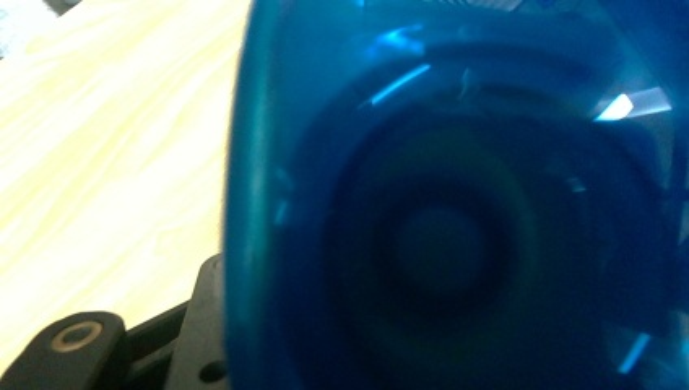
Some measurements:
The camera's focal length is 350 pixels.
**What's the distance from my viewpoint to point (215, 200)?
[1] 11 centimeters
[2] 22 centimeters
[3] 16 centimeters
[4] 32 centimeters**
2

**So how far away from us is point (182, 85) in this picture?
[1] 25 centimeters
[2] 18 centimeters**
1

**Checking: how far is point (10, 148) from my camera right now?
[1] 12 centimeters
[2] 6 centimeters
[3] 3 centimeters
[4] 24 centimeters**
4

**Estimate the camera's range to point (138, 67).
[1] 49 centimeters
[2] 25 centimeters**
2

